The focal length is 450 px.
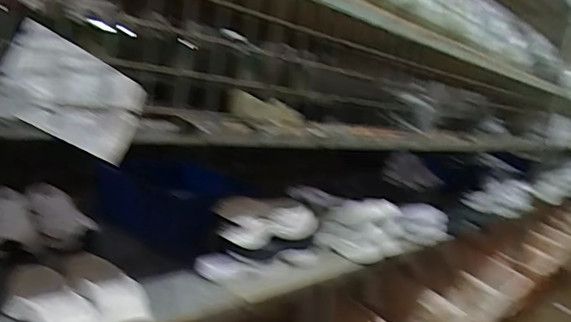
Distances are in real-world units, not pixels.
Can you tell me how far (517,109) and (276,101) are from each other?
1617mm

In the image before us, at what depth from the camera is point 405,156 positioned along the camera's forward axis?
2.600m

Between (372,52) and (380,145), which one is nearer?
(372,52)

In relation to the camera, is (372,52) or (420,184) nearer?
(372,52)

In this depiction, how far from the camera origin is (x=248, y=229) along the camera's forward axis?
111.6 cm

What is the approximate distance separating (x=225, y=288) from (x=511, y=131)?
1931 mm

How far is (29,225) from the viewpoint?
1.182 meters

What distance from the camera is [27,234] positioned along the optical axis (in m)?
1.161

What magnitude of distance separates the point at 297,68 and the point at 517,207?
1.738 metres

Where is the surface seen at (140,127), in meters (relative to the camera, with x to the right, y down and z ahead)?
(-0.237, -0.054, 0.718)

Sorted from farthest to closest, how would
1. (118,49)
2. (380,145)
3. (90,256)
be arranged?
(380,145) → (90,256) → (118,49)

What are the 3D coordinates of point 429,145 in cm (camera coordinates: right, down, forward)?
(46.6, -5.1, 145.6)

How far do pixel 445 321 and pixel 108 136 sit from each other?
1.953 m

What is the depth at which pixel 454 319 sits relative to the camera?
6.872 feet

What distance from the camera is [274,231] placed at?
1.202m

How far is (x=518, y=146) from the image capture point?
2569 millimetres

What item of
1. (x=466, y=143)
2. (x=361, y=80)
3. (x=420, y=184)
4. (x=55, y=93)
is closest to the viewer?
(x=55, y=93)

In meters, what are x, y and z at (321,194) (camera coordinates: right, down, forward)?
(0.171, 0.161, 2.158)

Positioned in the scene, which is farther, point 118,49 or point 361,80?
point 361,80

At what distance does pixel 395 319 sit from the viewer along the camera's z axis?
2147 millimetres

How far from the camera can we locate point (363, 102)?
49.35 inches

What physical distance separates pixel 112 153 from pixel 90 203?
103.1 cm

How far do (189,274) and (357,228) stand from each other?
1.761 ft
